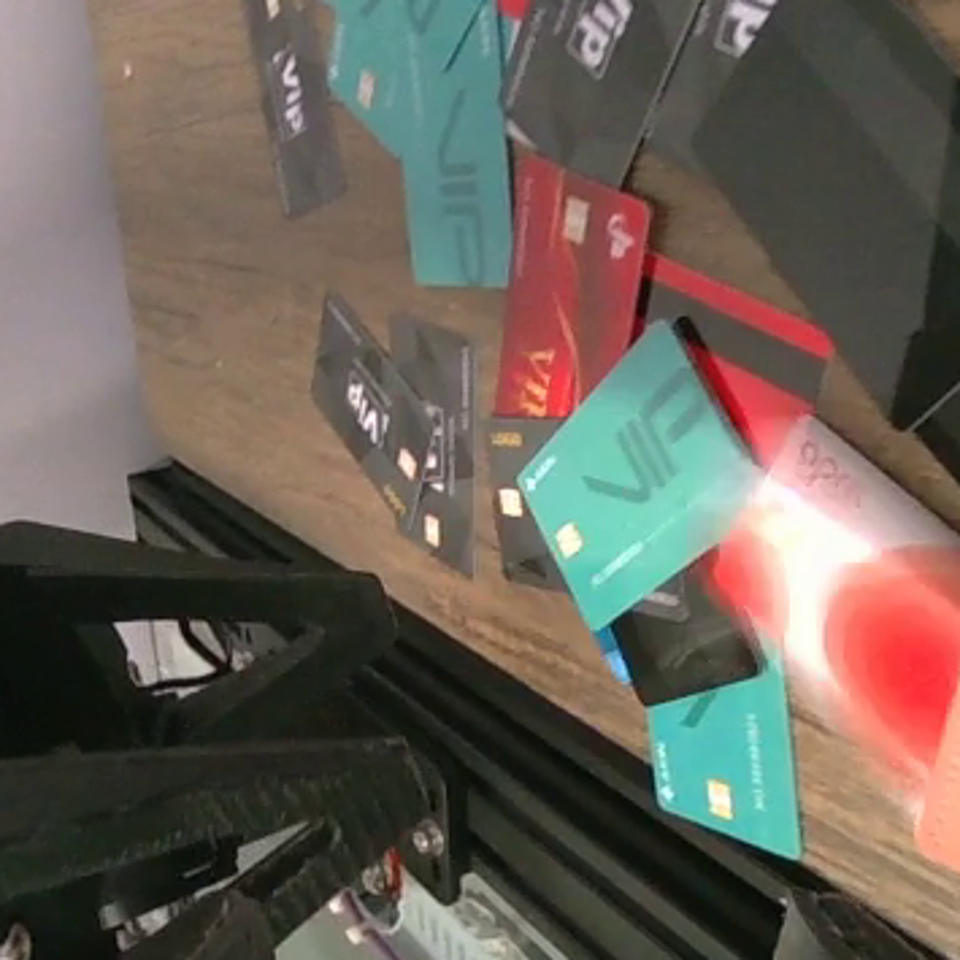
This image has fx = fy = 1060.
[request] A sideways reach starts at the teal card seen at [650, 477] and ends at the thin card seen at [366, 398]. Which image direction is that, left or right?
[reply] left
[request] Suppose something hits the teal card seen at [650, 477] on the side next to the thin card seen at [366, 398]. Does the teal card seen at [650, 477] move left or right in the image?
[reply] right
